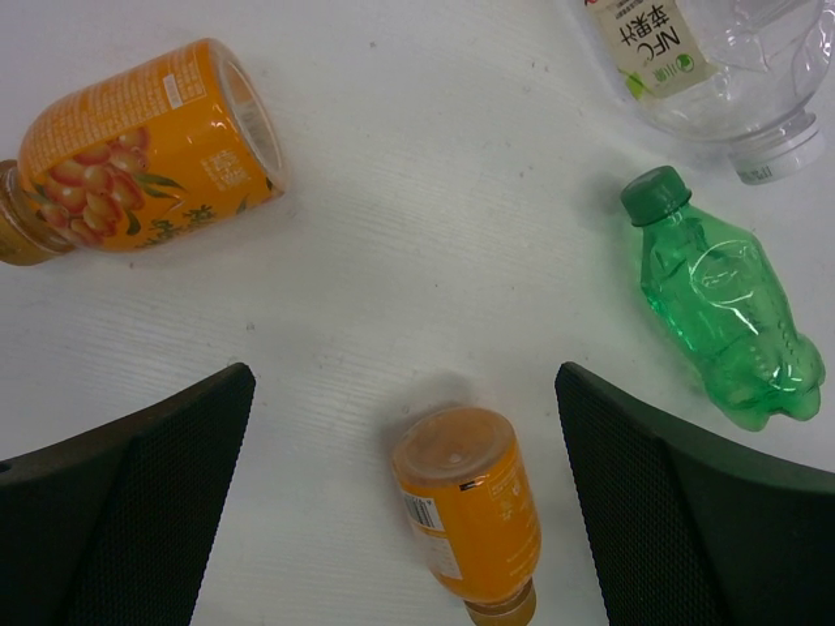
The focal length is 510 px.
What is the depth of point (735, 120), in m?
0.255
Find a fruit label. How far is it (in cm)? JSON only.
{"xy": [654, 48], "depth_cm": 24.4}
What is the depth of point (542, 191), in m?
0.281
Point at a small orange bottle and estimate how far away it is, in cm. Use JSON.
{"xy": [459, 470], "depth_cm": 22.8}
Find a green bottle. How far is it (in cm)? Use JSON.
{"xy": [709, 279], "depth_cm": 26.0}
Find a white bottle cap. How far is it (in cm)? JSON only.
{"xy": [773, 163], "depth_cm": 25.6}
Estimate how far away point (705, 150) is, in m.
0.304
